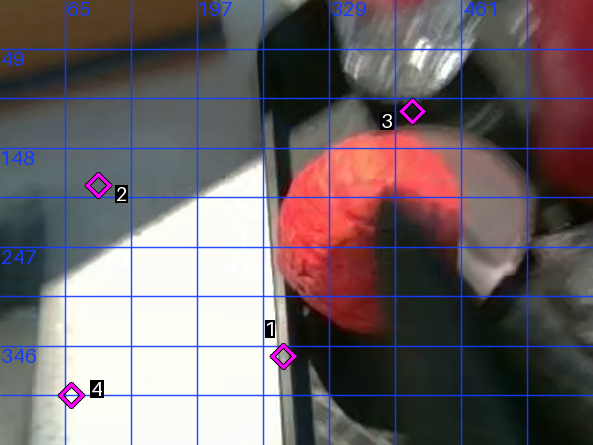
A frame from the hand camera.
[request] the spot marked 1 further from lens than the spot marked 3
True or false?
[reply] false
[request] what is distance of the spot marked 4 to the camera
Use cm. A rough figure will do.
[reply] 47 cm
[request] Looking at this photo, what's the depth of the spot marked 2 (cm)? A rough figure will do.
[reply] 55 cm
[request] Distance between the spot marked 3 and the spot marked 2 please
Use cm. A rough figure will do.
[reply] 18 cm
